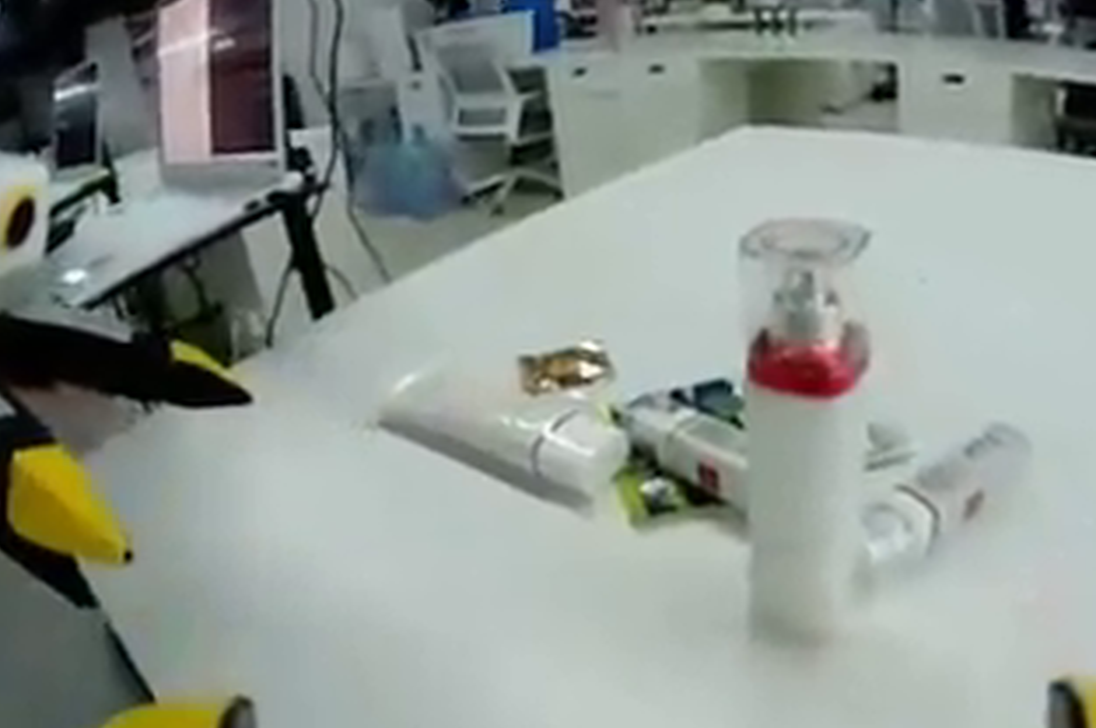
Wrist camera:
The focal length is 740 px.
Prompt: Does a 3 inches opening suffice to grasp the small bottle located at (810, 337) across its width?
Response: Yes.

